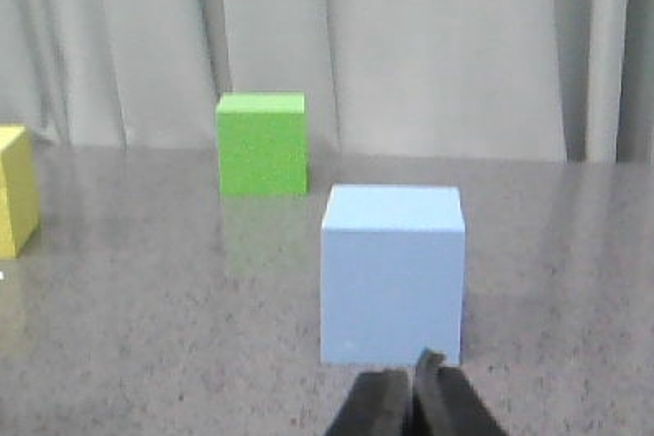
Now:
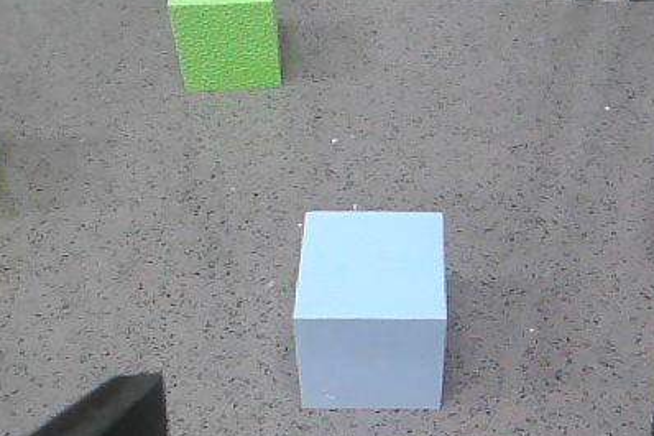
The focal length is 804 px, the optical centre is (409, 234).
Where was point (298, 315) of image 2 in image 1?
[325, 226]
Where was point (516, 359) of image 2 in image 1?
[533, 339]
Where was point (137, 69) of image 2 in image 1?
[177, 185]
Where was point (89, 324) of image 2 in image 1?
[115, 313]
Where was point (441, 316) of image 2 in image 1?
[460, 229]
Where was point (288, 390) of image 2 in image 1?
[307, 353]
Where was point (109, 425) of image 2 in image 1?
on the gripper
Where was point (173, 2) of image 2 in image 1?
[220, 110]
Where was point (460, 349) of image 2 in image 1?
[477, 332]
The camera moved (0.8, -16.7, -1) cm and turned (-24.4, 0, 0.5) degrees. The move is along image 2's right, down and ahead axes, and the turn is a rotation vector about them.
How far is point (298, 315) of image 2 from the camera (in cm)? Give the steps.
In image 1: (325, 226)
Lens distortion: small
With the camera's turn undone = (325, 226) rotated by (24.4, 0, -0.5) degrees = (315, -140)
Shift in y = -140 - 315 = -455 px
Pixels from centre = -140 - 234 = -374 px
Depth = (focal length * move down - pixels from centre * move ahead) / shift = (804 * (-16.7) - (-374) * (-1)) / (-455) = (-13426.8 - 374) / (-455) = -13800.8 / (-455) = 30.3 cm
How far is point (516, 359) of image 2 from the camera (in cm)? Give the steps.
In image 1: (533, 339)
Lens distortion: small
With the camera's turn undone = (533, 339) rotated by (24.4, 0, -0.5) degrees = (537, -12)
Shift in y = -12 - 359 = -371 px
Pixels from centre = -12 - 234 = -246 px
Depth = (focal length * move down - pixels from centre * move ahead) / shift = (804 * (-16.7) - (-246) * (-1)) / (-371) = (-13426.8 - 246) / (-371) = -13672.8 / (-371) = 36.9 cm
